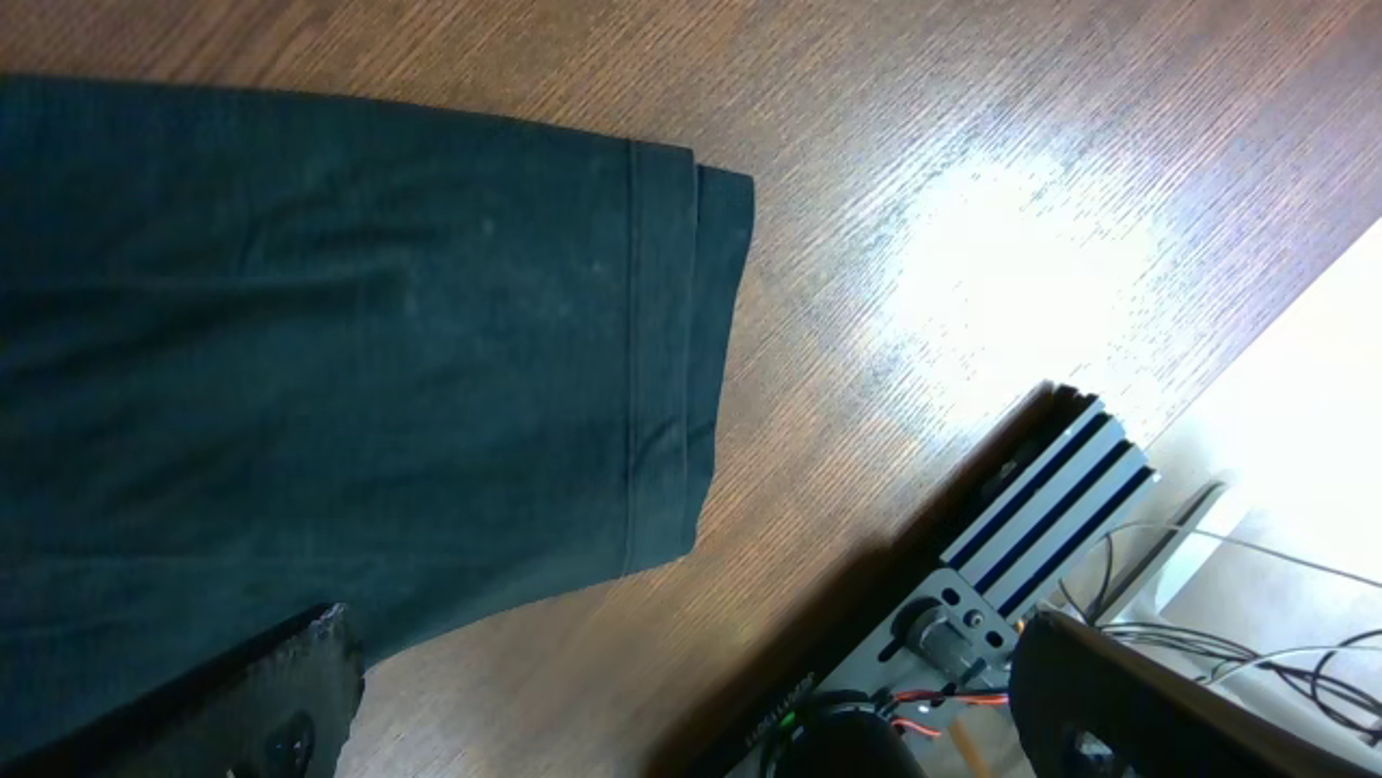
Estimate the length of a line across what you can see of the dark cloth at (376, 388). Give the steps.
Real size ≈ 21.5 cm
Edge pixels: (376, 102), (376, 660)
Size in the image = 660 - 102 = 558 px
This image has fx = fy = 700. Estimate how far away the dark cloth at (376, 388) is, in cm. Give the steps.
Distance = focal length · real size / size in the image = 700 · 21.5 / 558 = 27.0 cm
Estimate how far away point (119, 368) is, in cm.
24.9
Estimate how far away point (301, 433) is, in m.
0.264
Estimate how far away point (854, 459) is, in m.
0.317
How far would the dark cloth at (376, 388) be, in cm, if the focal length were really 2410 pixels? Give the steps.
Distance = focal length · real size / size in the image = 2410 · 21.5 / 558 = 92.9 cm
